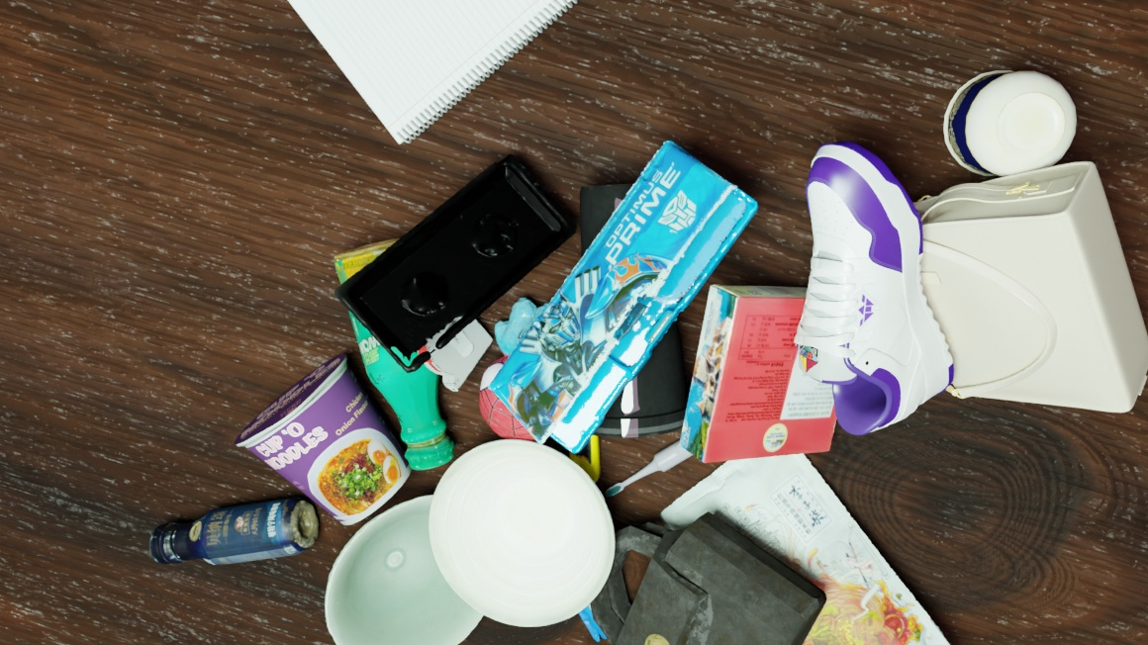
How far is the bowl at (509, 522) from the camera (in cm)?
84.8
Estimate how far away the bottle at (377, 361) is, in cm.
82.8
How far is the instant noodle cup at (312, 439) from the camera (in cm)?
83.1
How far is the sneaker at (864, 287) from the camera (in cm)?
70.3
